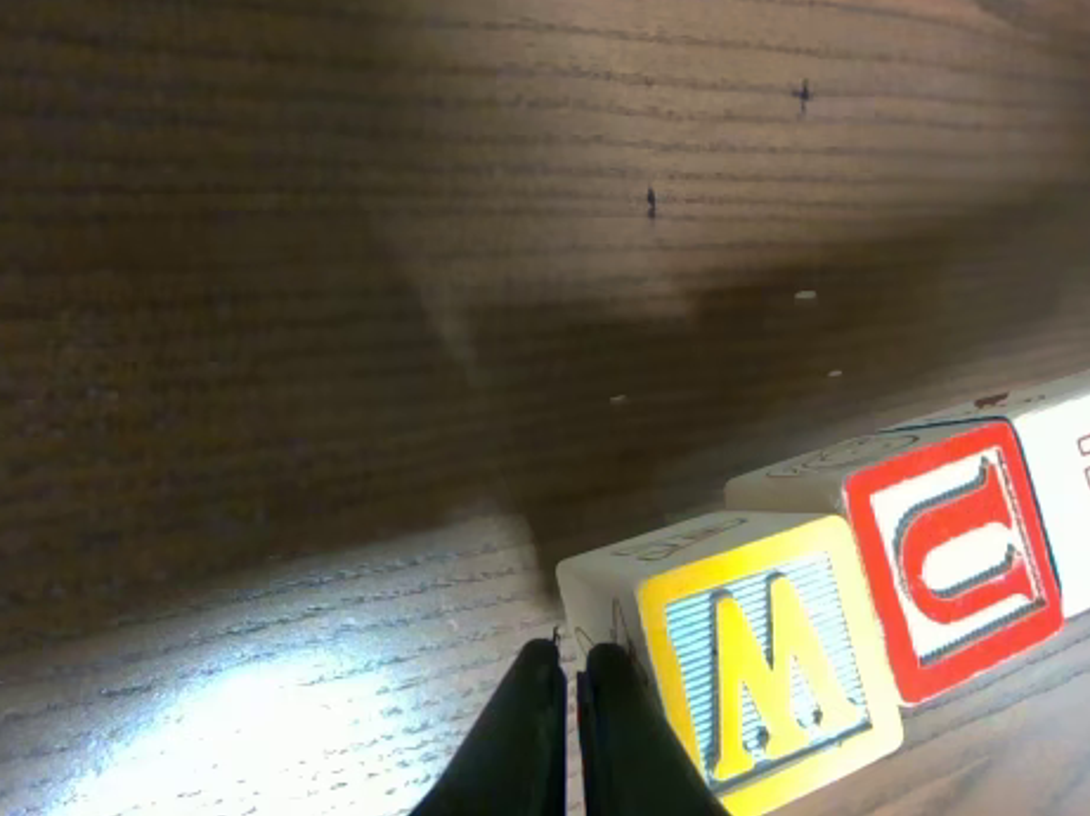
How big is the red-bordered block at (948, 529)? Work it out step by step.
Real size: about 3.1 cm
Endpoints: (925, 446), (986, 667)
Size in the image = sqrt((986 - 925)^2 + (667 - 446)^2) = 229 px
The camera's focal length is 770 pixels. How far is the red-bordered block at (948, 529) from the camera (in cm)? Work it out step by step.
Depth = focal length * real size / size in the image = 770 * 3.1 / 229 = 10.4 cm
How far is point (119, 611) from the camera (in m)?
0.097
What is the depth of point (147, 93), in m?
0.090
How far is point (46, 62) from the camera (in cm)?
8.5
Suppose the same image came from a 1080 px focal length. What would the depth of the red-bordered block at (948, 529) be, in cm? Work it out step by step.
Depth = focal length * real size / size in the image = 1080 * 3.1 / 229 = 14.6 cm
